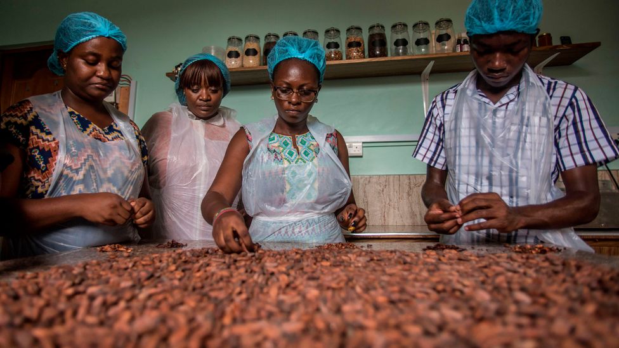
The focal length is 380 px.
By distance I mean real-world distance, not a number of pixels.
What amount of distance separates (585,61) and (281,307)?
9.76ft

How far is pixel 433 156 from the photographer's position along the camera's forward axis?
151 centimetres

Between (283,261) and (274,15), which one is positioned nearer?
(283,261)

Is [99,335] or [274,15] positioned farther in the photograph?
[274,15]

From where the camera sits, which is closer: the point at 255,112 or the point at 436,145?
the point at 436,145

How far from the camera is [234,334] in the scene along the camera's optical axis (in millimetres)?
550

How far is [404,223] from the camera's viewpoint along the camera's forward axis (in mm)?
2775

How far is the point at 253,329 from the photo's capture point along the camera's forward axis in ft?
1.82

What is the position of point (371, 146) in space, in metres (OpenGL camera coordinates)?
(0.46, 0.21, -2.85)

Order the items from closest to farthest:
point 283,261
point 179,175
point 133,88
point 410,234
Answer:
point 283,261 → point 179,175 → point 410,234 → point 133,88

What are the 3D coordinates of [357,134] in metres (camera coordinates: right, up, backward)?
(0.36, 0.29, -2.87)

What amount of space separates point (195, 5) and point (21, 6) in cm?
168

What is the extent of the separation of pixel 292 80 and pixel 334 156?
355mm

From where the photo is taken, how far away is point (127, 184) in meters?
1.39

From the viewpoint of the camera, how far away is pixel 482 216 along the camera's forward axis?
1.11m

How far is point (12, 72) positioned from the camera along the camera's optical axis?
3.55 metres

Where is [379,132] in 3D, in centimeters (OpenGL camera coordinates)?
(52, 31, -285)

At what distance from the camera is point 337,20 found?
2951 mm

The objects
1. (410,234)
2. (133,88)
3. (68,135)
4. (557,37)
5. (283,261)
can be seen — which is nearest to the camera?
(283,261)

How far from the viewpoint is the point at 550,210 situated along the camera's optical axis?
3.81 feet

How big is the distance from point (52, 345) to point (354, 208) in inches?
45.0

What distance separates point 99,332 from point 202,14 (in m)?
3.13

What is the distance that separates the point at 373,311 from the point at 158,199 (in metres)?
1.57
